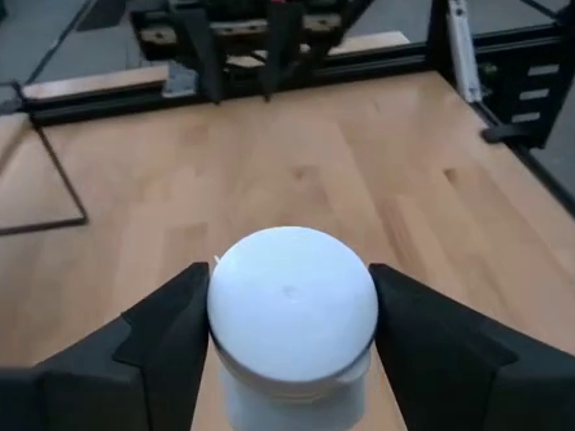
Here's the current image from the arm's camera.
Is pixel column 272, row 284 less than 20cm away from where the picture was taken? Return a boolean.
true
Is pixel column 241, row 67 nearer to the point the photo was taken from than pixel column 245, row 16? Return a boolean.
false
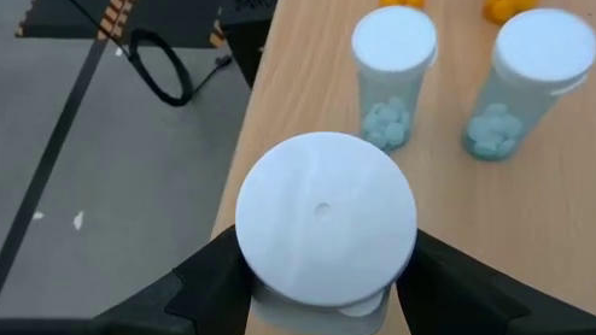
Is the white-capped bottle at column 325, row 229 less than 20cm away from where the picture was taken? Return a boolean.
true
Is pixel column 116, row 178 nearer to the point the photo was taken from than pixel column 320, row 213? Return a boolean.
false
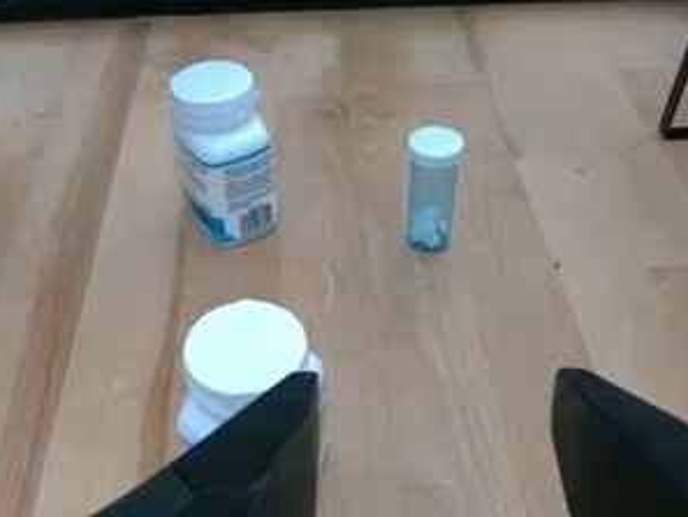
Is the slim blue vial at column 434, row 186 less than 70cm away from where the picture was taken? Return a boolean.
true
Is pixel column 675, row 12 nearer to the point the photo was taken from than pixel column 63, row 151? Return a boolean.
false
